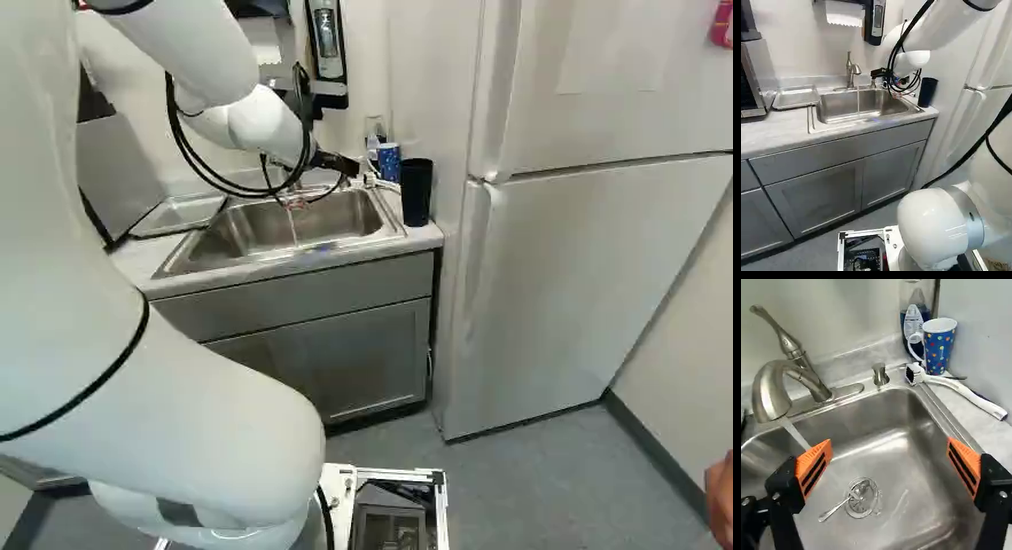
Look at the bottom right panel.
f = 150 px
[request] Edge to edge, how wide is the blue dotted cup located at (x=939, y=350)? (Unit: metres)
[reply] 0.123 metres
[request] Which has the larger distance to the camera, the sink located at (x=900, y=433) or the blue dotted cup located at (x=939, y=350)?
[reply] the sink
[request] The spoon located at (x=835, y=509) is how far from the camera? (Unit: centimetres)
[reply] 45.1 centimetres
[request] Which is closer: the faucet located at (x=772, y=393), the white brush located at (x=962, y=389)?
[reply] the faucet
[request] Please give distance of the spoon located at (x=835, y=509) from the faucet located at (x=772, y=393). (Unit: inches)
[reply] 16.3 inches
